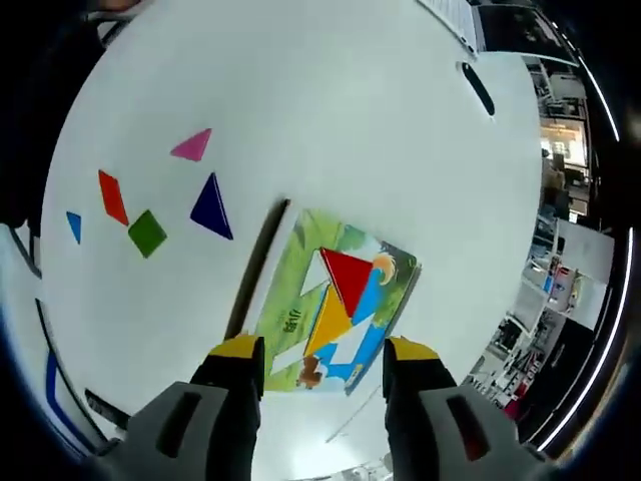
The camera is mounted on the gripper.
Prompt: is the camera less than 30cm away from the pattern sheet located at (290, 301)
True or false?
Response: true

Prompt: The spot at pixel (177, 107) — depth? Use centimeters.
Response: It's roughly 11.9cm from the lens.

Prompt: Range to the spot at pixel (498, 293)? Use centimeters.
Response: Maybe 45.1cm.

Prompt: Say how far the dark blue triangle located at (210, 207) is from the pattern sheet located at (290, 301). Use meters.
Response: My estimate is 0.104m.

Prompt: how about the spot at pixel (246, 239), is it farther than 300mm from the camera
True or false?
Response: false

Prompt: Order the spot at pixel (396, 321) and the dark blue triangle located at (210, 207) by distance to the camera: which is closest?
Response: Pretty sure it's the dark blue triangle located at (210, 207).

